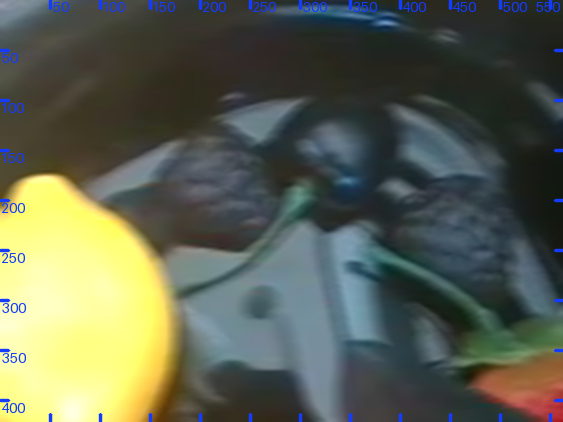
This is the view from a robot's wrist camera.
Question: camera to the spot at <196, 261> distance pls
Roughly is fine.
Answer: 7in

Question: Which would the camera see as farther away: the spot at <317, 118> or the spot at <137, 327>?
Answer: The spot at <317, 118>

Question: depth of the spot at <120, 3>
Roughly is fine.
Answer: 6in

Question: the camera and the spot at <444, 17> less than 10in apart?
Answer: Yes

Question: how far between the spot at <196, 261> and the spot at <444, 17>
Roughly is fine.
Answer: 3in

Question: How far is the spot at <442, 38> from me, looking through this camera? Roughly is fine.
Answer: 6in

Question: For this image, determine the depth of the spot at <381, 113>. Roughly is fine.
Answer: 7in

